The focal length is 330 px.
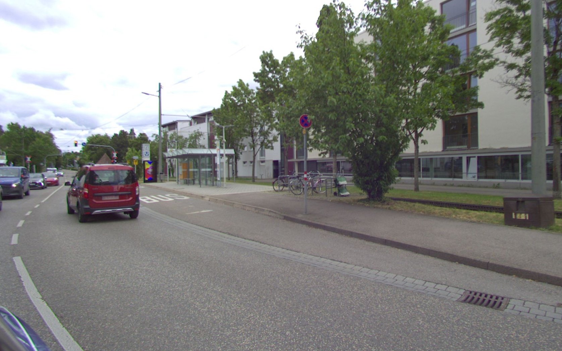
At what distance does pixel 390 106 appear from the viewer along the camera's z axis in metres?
11.3

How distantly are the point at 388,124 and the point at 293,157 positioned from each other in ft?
94.9

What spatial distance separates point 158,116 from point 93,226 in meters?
27.8

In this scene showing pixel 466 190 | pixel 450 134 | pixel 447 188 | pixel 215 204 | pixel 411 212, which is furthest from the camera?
pixel 450 134

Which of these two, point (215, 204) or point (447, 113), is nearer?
point (447, 113)

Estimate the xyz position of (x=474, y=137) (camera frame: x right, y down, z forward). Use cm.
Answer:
(1444, -276, 2453)

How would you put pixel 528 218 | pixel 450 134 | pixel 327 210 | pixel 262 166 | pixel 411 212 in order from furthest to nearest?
pixel 262 166
pixel 450 134
pixel 327 210
pixel 411 212
pixel 528 218

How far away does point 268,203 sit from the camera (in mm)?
12406

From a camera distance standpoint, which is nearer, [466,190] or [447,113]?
[447,113]

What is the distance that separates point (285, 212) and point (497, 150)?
15.8 meters

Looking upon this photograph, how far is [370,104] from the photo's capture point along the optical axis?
8.95 metres

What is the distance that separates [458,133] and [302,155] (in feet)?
61.9

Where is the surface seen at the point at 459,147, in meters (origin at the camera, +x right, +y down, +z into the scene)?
(12.51, -1.93, 23.07)

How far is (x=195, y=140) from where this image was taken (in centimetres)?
5637

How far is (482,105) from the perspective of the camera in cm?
1741

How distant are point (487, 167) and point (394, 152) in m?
16.9

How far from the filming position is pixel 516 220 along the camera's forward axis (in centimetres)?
751

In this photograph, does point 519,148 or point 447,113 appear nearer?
point 447,113

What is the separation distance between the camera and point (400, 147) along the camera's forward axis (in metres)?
10.9

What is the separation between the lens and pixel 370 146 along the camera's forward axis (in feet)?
37.2

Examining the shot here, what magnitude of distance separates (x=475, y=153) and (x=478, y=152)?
0.26 metres

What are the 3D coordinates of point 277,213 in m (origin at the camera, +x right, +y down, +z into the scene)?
(-0.10, 1.17, 10.48)

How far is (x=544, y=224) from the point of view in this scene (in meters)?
7.11
